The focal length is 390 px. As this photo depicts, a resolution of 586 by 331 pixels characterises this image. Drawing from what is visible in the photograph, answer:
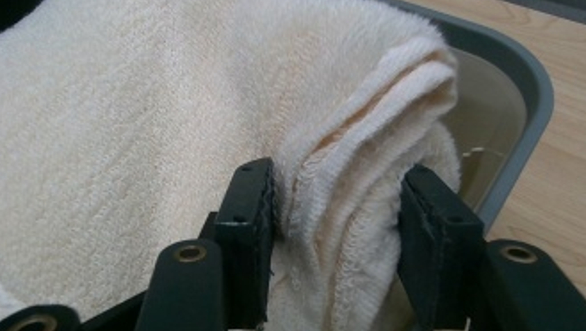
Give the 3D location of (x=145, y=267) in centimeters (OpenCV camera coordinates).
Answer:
(-4.8, 3.3, 12.6)

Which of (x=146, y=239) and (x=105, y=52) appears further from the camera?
(x=105, y=52)

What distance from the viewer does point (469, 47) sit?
0.516 feet

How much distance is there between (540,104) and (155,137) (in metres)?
0.133

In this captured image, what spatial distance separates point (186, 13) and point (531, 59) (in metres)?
0.131

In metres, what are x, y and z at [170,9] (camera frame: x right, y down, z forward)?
(-0.049, -0.062, 0.155)

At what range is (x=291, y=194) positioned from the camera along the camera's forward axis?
0.094 m

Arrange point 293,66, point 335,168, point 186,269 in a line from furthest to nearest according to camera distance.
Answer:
point 293,66
point 335,168
point 186,269

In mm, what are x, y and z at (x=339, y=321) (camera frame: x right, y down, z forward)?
(11, 37, 92)

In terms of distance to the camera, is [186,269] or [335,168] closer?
[186,269]

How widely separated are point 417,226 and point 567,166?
180 mm

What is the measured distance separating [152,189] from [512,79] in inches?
5.49

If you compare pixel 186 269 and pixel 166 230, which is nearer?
pixel 186 269

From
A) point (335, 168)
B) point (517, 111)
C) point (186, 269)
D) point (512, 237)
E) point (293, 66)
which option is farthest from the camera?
point (512, 237)

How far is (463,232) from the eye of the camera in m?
0.071

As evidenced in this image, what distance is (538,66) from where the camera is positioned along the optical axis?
0.446ft

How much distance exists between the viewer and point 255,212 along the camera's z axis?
0.257ft

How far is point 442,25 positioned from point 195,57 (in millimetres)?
103

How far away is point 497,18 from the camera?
0.964 ft

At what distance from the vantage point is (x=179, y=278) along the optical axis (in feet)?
0.204

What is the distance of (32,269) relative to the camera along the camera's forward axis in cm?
12.5

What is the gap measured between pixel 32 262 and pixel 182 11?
104mm

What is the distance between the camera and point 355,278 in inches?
3.56
